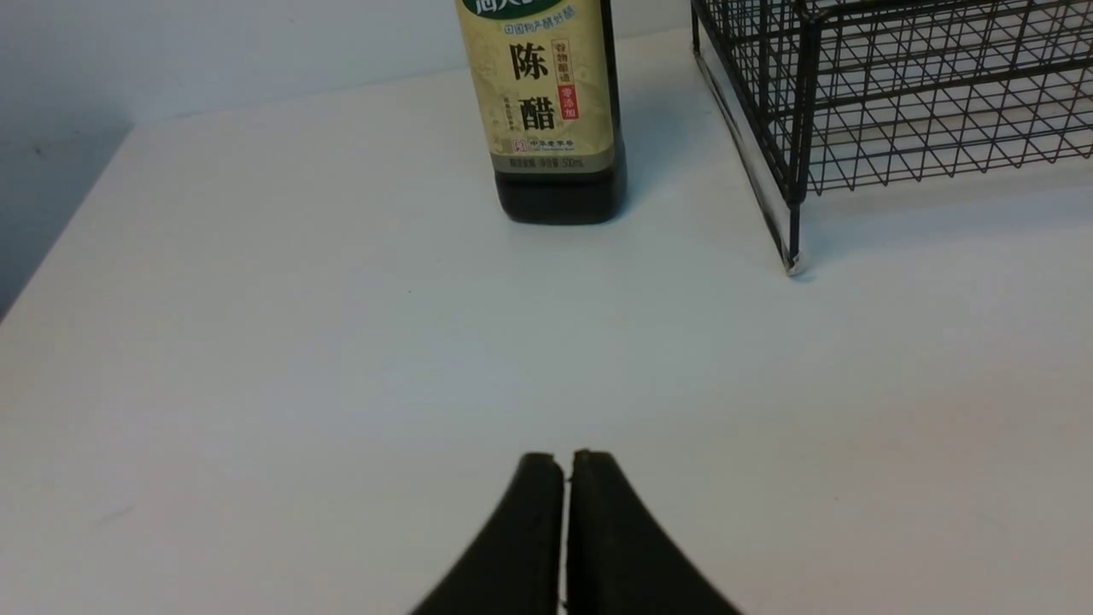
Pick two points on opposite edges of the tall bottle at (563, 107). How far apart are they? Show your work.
Real size ~ 6.1 cm
Edges: (481, 116), (618, 102)
Apparent size = sqrt((618 - 481)**2 + (116 - 102)**2) = 138 px
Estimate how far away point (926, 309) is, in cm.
30.5
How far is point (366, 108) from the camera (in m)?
0.50
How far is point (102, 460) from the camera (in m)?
0.32
